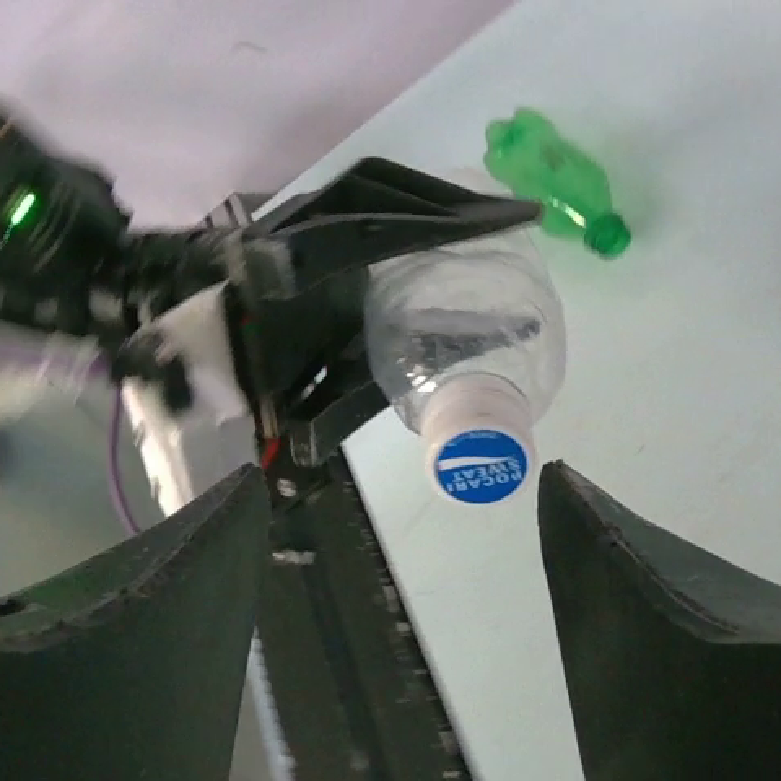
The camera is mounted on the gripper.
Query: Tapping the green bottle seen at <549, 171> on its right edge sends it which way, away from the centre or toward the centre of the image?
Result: toward the centre
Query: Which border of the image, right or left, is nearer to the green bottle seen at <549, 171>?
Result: right
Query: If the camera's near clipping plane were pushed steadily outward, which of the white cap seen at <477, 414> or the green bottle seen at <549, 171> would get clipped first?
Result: the white cap
